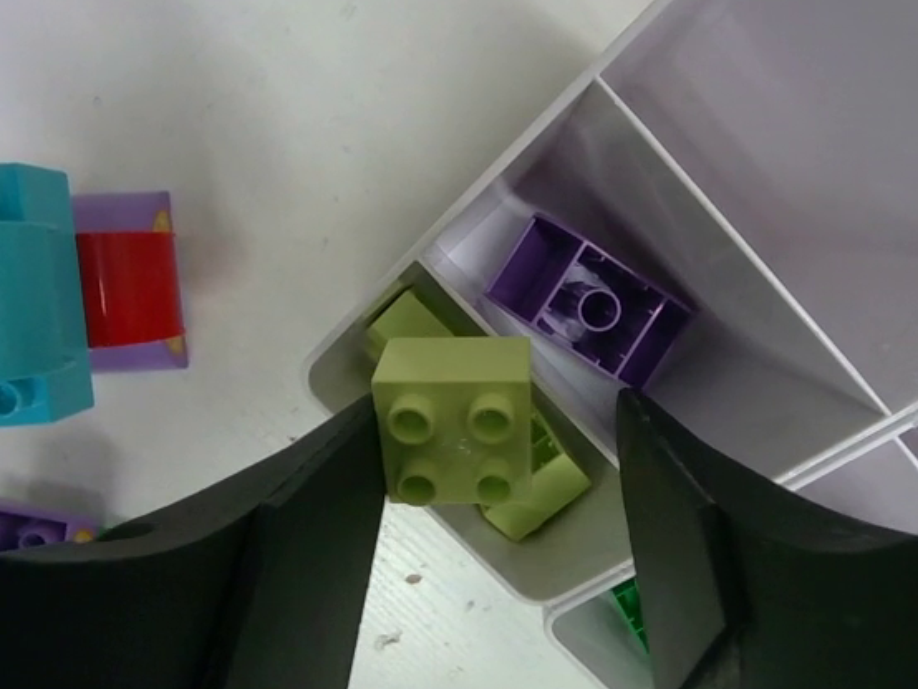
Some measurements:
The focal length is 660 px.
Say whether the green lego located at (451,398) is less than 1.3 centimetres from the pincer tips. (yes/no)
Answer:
No
